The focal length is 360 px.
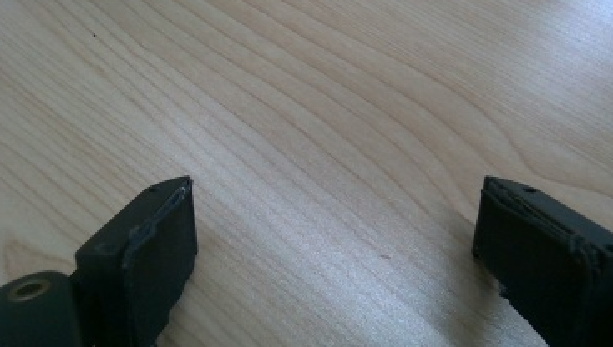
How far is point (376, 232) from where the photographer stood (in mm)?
105

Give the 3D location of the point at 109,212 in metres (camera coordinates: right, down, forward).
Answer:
(-0.059, 0.012, 0.108)

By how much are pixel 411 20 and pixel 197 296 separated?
0.132 m

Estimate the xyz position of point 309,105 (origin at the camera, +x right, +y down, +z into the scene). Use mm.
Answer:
(1, -24, 128)

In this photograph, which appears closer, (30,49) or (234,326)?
(234,326)

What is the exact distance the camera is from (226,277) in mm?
99

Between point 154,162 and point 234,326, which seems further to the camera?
point 154,162

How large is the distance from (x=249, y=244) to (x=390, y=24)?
0.348 ft

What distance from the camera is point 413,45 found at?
14.3cm

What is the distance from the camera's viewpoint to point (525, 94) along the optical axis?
131mm

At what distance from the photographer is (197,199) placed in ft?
0.361

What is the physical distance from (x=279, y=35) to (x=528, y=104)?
0.096 meters

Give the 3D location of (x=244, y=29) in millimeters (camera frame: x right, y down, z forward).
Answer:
(-25, -59, 148)

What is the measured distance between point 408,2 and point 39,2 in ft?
0.527

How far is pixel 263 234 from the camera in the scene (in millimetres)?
105

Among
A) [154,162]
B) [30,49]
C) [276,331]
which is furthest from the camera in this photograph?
[30,49]

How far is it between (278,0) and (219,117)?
0.066 meters

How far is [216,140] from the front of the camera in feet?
0.397

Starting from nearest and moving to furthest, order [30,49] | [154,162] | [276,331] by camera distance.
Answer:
1. [276,331]
2. [154,162]
3. [30,49]

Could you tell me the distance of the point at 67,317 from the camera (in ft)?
0.158

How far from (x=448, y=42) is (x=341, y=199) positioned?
82 mm

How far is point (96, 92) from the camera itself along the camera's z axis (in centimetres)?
13.2

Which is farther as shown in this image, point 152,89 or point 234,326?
point 152,89
